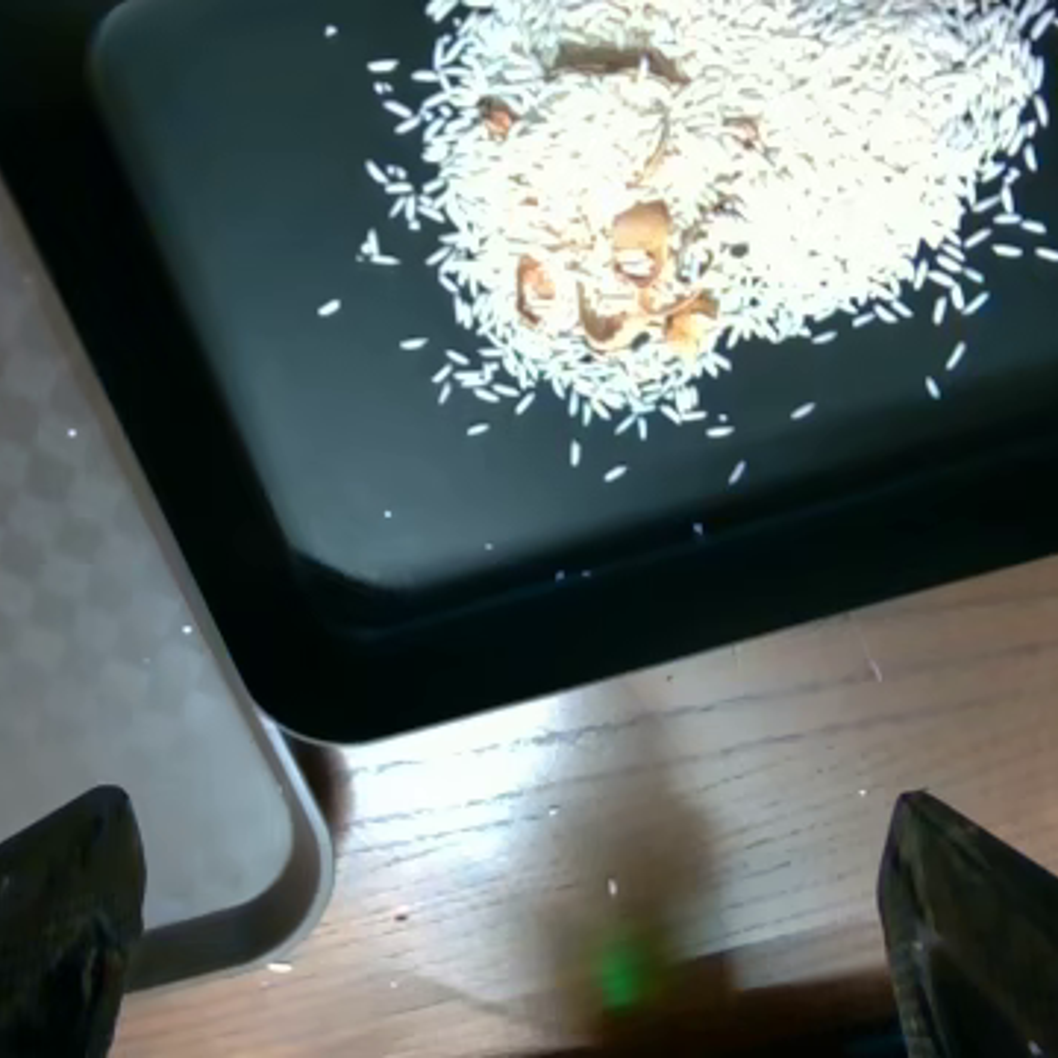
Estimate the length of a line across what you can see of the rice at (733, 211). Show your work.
Real size ≈ 13.7 cm
Opposite edges: (395, 211), (971, 211)
Apparent size = 971 - 395 = 576 px
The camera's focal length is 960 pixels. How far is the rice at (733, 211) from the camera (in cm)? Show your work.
Distance from the camera = focal length · real size / apparent size = 960 · 13.7 / 576 = 22.8 cm
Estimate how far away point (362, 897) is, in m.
0.308
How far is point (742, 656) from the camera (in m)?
0.275
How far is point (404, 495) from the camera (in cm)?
25.6
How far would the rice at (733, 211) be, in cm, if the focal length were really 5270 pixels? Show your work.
Distance from the camera = focal length · real size / apparent size = 5270 · 13.7 / 576 = 125.3 cm
